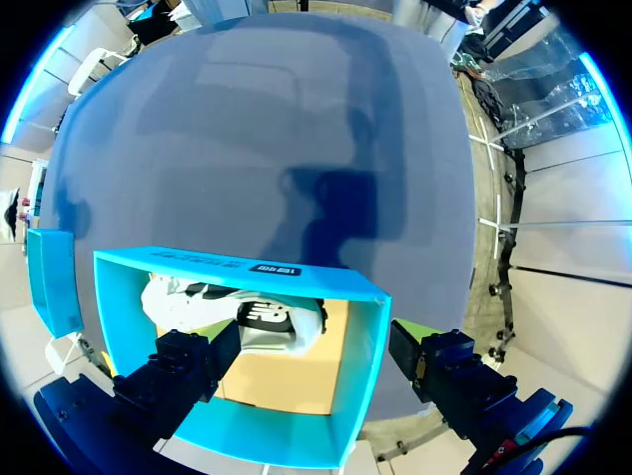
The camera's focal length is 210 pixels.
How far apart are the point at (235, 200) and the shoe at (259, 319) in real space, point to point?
181 mm
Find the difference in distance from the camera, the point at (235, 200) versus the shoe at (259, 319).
46 mm
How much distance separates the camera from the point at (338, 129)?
313 mm
